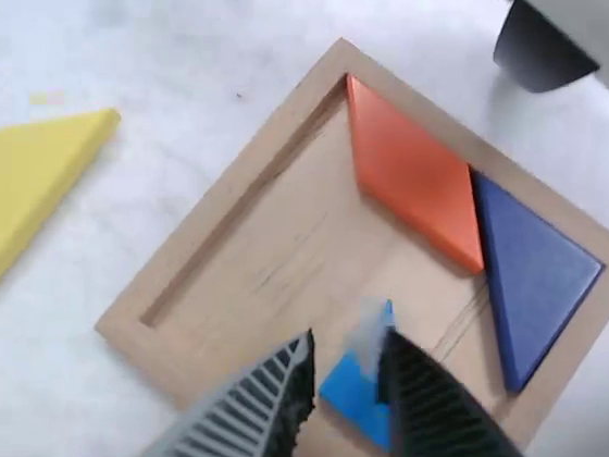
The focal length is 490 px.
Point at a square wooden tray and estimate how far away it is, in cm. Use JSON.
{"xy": [212, 212], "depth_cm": 15.9}
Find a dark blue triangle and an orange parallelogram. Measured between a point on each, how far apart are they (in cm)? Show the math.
Dark blue triangle: pixel (533, 272), depth ≈ 15.0 cm
Orange parallelogram: pixel (413, 174), depth ≈ 15.6 cm
Difference across the image ≈ 4.7 cm
Depth difference = 15.6 − 15.0 = 0.6 cm
Straight-line distance = √(difference across the image² + depth difference²) = √(4.7² + 0.6²) = 4.7 cm
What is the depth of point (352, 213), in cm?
16.2
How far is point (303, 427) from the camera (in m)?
0.148
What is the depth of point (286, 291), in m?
0.157
